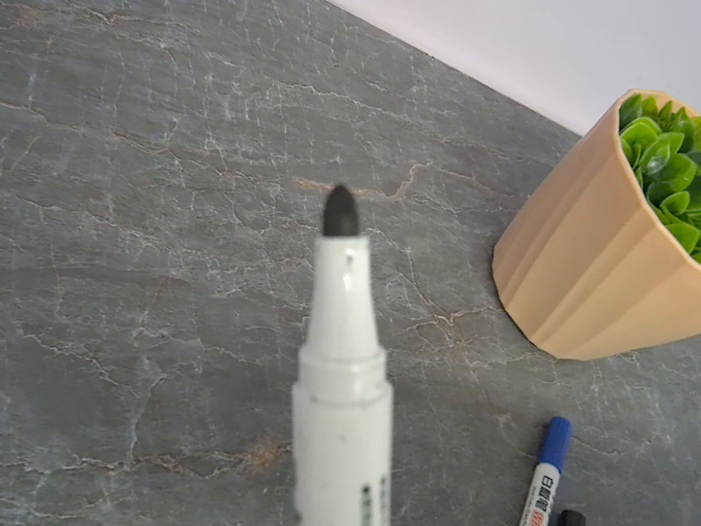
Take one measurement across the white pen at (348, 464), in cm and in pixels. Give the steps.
Actual size ~ 1.3 cm
Edges: (295, 464), (390, 464)
Size in pixels = 390 - 295 = 95 px
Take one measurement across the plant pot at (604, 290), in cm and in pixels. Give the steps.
Actual size ~ 12.1 cm
Edges: (594, 126), (671, 340)
Size in pixels = sqrt((671 - 594)**2 + (340 - 126)**2) = 227 px
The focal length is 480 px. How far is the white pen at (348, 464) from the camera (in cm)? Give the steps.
Distance = focal length * actual size / size in pixels = 480 * 1.3 / 95 = 6.6 cm
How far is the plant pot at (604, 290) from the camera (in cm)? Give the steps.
Distance = focal length * actual size / size in pixels = 480 * 12.1 / 227 = 25.6 cm
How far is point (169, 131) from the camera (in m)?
0.296
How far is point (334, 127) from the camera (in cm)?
35.2
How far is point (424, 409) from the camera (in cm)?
28.6
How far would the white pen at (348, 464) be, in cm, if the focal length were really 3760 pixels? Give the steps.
Distance = focal length * actual size / size in pixels = 3760 * 1.3 / 95 = 51.5 cm
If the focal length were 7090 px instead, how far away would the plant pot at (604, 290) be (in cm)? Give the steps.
Distance = focal length * actual size / size in pixels = 7090 * 12.1 / 227 = 377.9 cm
